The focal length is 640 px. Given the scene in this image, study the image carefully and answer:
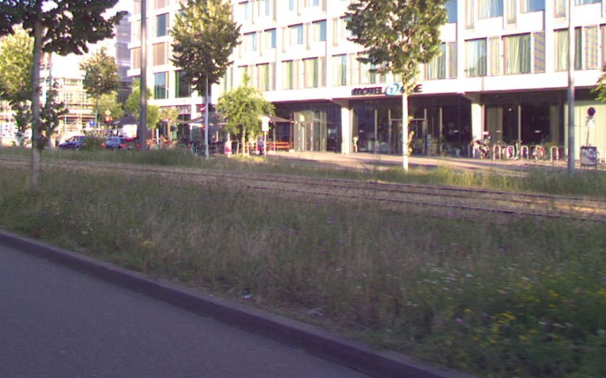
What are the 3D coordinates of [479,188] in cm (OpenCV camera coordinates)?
(418, -4, 1538)

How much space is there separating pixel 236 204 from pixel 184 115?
192 ft

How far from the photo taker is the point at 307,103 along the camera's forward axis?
53.3 meters

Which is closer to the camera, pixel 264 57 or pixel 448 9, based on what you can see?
pixel 448 9

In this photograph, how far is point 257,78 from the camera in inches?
2166

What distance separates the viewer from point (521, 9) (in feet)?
124

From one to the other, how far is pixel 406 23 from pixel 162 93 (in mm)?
60789

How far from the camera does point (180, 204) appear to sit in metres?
9.79

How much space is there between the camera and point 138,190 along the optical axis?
410 inches

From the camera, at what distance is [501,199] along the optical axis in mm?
12700

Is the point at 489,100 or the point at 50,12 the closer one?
the point at 50,12

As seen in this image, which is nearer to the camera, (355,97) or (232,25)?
(232,25)

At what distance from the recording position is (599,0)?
34660mm

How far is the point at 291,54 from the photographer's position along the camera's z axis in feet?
169

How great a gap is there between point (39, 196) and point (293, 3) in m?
42.7

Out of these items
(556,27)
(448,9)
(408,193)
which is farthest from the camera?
(556,27)

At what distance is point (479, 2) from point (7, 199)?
34673 millimetres

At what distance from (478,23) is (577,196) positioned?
93.7 ft

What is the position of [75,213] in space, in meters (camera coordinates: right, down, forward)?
(-3.35, 0.34, 9.37)

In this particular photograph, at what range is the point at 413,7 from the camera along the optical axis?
17.9m

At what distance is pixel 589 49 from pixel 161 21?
154 ft

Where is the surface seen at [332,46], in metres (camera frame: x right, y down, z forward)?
(2.28, -10.65, 48.29)

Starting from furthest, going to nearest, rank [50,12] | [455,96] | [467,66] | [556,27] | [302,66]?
[302,66]
[455,96]
[467,66]
[556,27]
[50,12]
